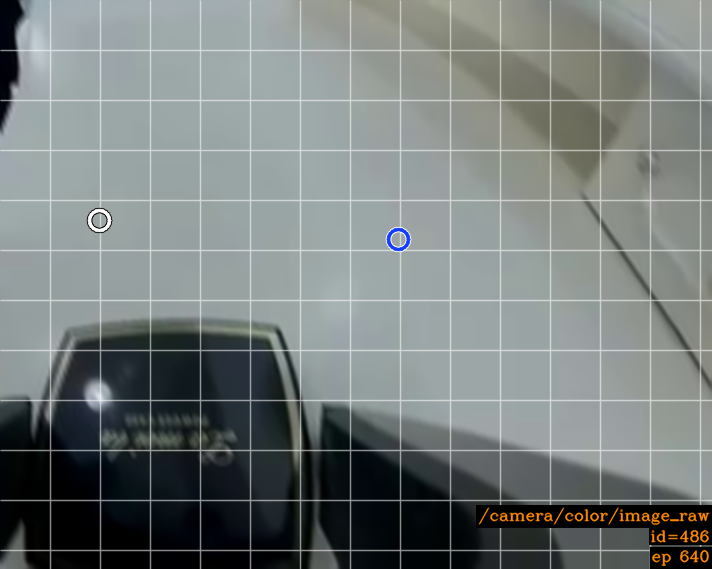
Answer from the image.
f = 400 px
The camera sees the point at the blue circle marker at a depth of 16.0 cm.
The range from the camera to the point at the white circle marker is 13.3 cm.
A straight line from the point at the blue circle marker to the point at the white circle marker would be 11.9 cm long.
